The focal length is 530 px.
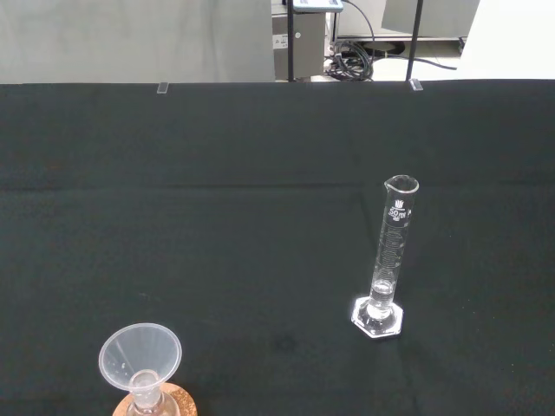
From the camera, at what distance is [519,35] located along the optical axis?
1415 mm

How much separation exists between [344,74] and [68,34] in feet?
3.983

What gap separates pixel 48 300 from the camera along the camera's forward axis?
2.067 ft

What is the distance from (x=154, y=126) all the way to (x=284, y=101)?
24.6 centimetres

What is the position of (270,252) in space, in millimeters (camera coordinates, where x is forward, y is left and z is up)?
(694, 13, -58)

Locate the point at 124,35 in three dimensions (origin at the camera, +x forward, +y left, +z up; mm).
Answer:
(2025, 589, 661)

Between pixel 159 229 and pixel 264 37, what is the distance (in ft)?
4.975

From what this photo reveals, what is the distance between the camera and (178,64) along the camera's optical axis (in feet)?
6.937

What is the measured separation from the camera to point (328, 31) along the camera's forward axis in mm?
2755

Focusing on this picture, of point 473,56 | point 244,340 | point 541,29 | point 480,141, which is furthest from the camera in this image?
point 473,56

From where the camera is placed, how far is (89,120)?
93.2 cm

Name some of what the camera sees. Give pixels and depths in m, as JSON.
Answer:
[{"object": "graduated cylinder", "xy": [389, 258], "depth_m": 0.537}]

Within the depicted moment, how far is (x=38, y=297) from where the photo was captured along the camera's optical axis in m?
0.633

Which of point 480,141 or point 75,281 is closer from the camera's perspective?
point 75,281

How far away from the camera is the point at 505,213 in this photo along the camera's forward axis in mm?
764

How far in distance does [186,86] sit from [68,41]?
121.8 centimetres

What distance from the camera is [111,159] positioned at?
0.846 m

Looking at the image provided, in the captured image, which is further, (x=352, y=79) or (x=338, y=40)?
(x=338, y=40)
